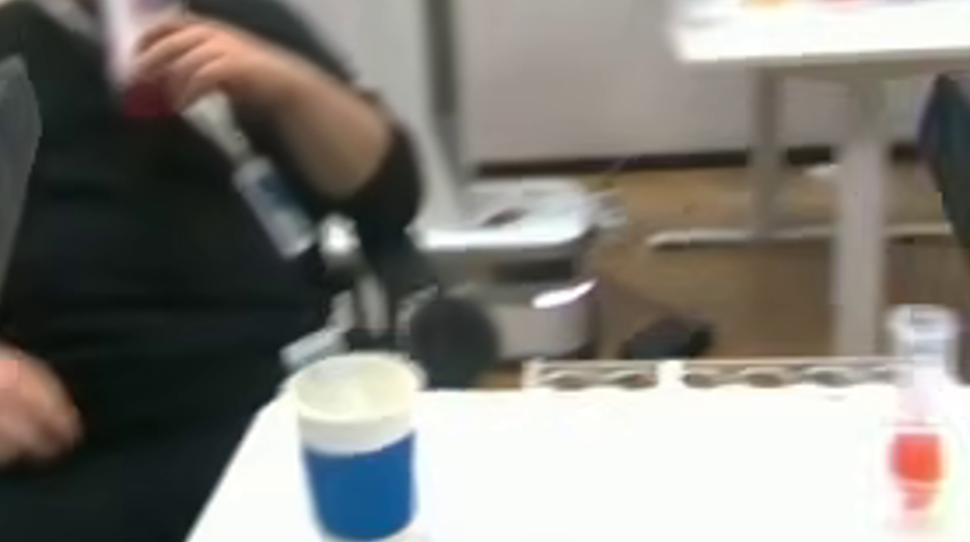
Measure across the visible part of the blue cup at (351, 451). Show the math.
Real span ≈ 5.9 cm
Endpoints: (302, 451), (411, 451)
Span in the image = 411 - 302 = 109 px
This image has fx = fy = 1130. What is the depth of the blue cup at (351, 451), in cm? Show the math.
Distance from the camera = focal length × real span / span in the image = 1130 × 5.9 / 109 = 61.2 cm
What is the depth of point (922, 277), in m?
2.647
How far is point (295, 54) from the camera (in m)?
1.328
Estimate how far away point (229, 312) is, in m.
1.087
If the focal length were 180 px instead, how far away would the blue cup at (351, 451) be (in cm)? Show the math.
Distance from the camera = focal length × real span / span in the image = 180 × 5.9 / 109 = 9.7 cm
